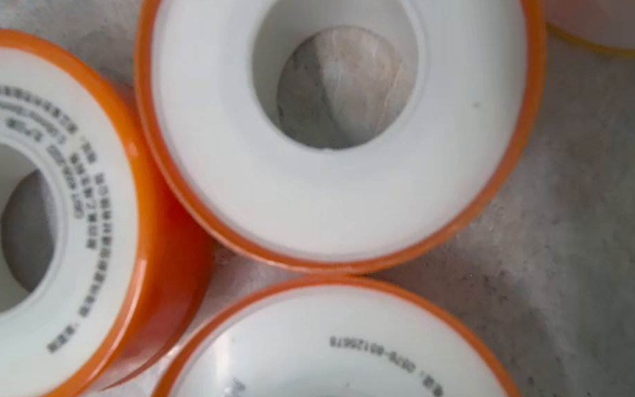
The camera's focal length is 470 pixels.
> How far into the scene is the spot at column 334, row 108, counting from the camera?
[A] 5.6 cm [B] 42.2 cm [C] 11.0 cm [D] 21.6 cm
[C] 11.0 cm
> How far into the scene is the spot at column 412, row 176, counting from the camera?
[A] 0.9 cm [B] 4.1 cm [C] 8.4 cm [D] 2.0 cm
[C] 8.4 cm
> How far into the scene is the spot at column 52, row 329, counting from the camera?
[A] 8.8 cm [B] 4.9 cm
[A] 8.8 cm
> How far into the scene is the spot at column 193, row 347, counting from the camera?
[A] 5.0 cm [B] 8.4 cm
[B] 8.4 cm
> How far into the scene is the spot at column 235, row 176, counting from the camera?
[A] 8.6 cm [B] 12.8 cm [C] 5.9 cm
[A] 8.6 cm
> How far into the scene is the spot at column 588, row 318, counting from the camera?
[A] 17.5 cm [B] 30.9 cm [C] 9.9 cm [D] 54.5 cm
[C] 9.9 cm
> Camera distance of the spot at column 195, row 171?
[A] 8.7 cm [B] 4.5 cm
[A] 8.7 cm
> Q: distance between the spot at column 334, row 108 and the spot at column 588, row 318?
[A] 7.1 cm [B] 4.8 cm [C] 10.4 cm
[A] 7.1 cm
